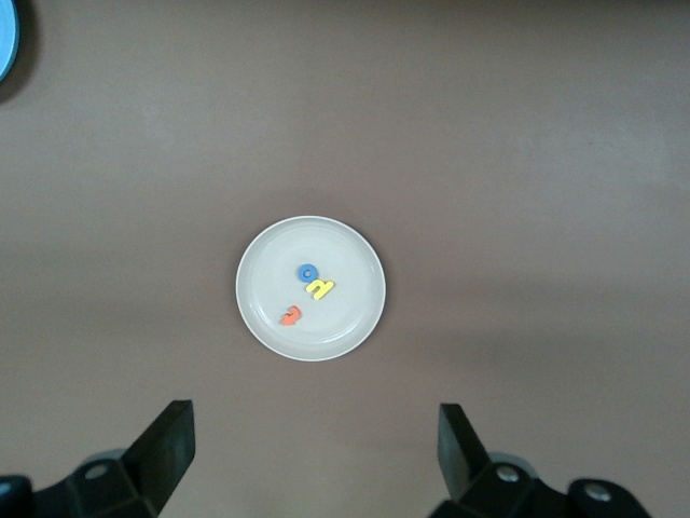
What is the depth value of the spot at pixel <189, 69>? Report lengths in metres.
0.531 m.

Next, the distance between the spot at pixel <569, 389> and the spot at pixel <189, 69>. Report lengths in metres.
0.678 m.

Estimate the distance from the camera to the spot at pixel <392, 489>. Report lengths in metres.
0.628 m.

